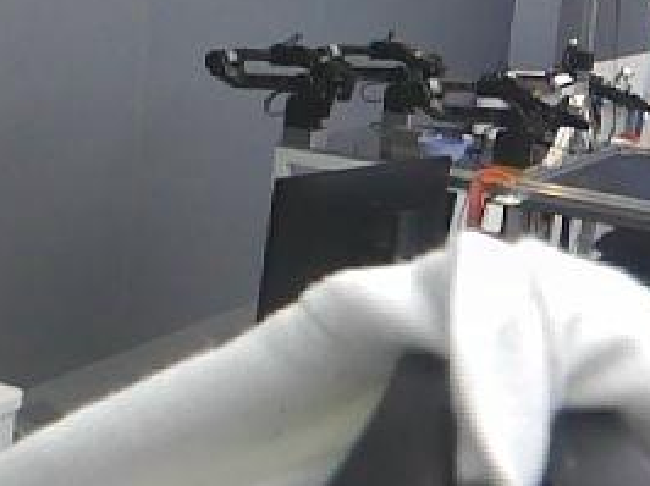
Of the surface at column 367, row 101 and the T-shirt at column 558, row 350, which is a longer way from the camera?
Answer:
The surface at column 367, row 101.
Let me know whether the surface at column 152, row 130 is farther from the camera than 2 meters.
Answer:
Yes.
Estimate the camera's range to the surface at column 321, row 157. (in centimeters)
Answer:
298.0 centimeters.
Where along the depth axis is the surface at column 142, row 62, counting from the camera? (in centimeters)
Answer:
362.2 centimeters.
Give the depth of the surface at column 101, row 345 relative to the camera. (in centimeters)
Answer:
381.0 centimeters.
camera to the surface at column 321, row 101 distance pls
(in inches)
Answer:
118.9 inches.
